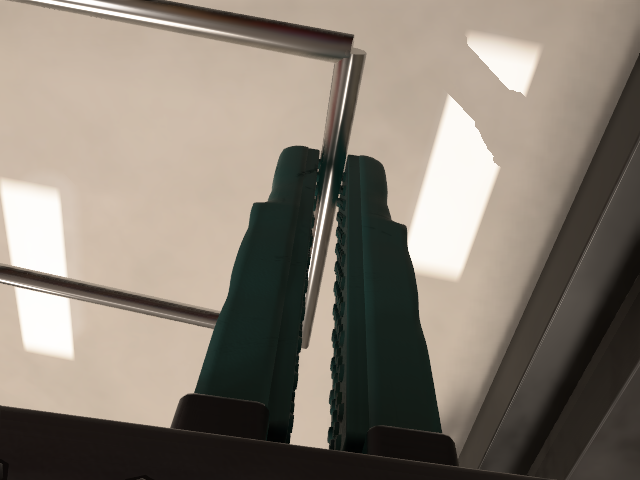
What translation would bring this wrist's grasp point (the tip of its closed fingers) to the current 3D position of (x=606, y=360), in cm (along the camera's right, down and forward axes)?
(17.2, 9.2, 17.4)

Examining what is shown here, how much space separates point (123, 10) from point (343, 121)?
0.212ft

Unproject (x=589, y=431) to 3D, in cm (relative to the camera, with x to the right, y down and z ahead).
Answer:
(16.6, 11.8, 34.4)

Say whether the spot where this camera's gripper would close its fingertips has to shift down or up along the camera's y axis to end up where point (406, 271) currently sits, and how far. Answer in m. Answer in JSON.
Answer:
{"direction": "down", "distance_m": 0.025}

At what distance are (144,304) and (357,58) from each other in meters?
0.11

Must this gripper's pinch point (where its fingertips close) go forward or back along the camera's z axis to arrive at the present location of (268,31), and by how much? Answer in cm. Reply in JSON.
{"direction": "back", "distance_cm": 2.3}

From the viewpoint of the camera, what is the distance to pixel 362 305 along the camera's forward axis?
0.339ft

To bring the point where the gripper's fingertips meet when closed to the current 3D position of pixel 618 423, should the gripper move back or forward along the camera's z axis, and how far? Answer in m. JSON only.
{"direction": "forward", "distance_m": 0.165}

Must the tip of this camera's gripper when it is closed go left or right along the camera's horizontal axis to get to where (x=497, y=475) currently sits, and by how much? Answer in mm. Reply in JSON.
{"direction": "right", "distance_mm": 17}

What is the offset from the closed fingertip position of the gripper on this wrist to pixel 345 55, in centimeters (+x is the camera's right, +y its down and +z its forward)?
(0.4, -2.9, -2.3)

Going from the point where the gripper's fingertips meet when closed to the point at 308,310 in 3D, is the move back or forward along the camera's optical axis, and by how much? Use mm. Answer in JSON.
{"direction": "forward", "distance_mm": 19}

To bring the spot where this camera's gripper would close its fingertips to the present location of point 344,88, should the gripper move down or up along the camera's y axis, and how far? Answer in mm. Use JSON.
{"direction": "up", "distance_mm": 21}

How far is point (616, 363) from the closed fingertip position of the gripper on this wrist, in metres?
0.25

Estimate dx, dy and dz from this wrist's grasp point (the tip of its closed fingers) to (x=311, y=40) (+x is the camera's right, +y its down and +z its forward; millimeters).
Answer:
(-5, -32, -24)

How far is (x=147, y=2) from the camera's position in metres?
0.15

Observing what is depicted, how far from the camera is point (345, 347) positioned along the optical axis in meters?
0.10

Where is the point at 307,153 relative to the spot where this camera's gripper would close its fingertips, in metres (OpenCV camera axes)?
(-0.006, -0.005, -0.010)

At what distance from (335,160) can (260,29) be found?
0.04 meters

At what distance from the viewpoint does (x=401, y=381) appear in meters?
0.09

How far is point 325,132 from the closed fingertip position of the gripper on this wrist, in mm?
15
